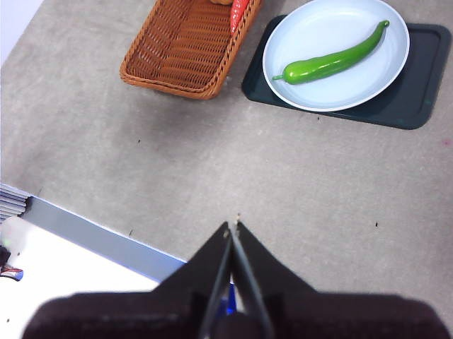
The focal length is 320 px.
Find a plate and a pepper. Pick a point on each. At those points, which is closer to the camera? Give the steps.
Plate: at (323, 27), depth ≈ 49.9 cm
Pepper: at (304, 70), depth ≈ 45.1 cm
Comparison: 45.1 < 49.9
Closer: pepper
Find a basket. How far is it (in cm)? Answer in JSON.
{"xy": [182, 51], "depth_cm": 56.8}
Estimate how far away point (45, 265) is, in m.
0.52
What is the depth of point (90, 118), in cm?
60.0
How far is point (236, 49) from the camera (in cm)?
47.3
